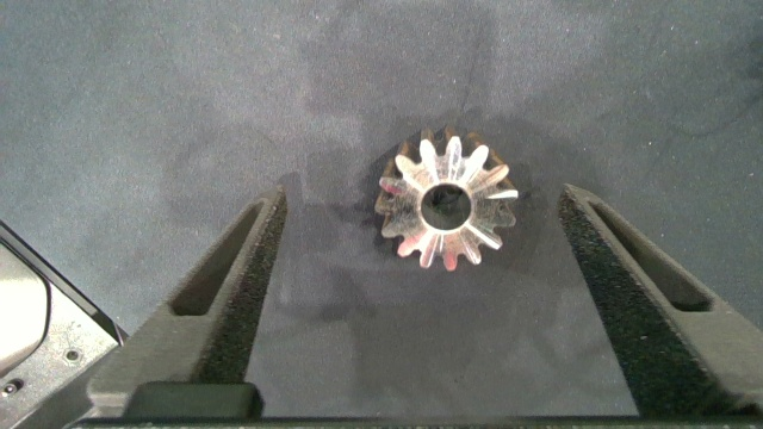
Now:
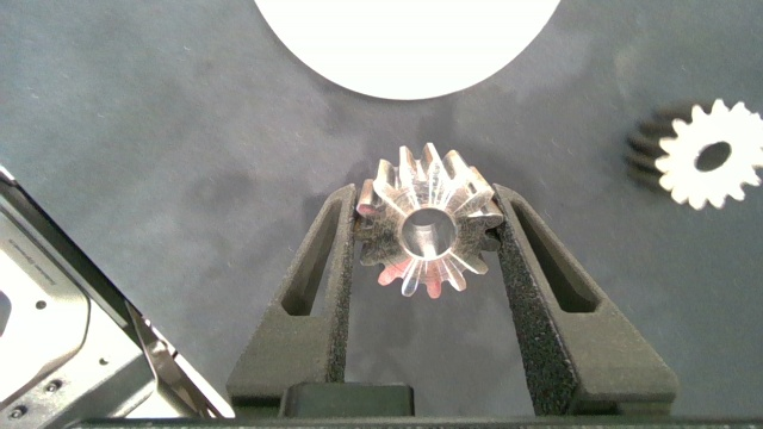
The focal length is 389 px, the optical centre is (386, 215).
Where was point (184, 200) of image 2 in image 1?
[123, 144]
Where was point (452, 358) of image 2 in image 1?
[499, 347]
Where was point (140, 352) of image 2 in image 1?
[113, 342]
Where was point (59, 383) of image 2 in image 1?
[19, 382]
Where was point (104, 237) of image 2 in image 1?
[24, 200]
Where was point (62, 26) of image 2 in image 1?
out of view
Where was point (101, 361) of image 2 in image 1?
[69, 355]
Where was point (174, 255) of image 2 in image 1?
[120, 221]
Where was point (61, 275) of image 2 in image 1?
[11, 257]
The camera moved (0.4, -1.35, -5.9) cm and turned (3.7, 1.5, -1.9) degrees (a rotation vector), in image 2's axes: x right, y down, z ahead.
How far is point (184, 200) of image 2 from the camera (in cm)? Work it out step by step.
Match in image 1: (123, 144)
Lens distortion: small
Without the rotation = (123, 144) rotated by (-3.7, -1.5, 1.9) degrees = (113, 160)
Shift in x = 113 - 184 = -71 px
Pixels from centre = 113 - 386 = -273 px
Depth = (focal length * move right - pixels from centre * move ahead) / shift = (389 * 0.4 - (-273) * (-5.9)) / (-71) = (155.6 - 1610.7) / (-71) = -1455.1 / (-71) = 20.5 cm
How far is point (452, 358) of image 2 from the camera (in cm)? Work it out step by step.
Match in image 1: (499, 347)
Lens distortion: small
Without the rotation = (499, 347) rotated by (-3.7, -1.5, 1.9) degrees = (486, 378)
Shift in x = 486 - 452 = 34 px
Pixels from centre = 486 - 386 = 100 px
Depth = (focal length * move right - pixels from centre * move ahead) / shift = (389 * 0.4 - 100 * (-5.9)) / 34 = (155.6 - (-590)) / 34 = 745.6 / 34 = 21.9 cm
